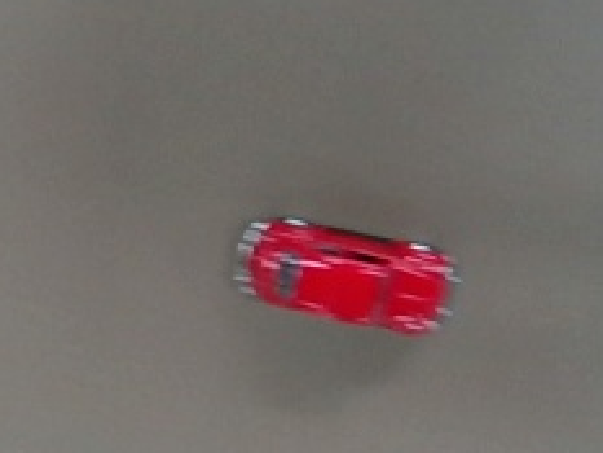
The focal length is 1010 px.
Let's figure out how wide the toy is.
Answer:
To grasp the toy, the gripper must open about 1.6 inches.
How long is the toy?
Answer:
The longest visible dimension of the toy is 3.9 inches.
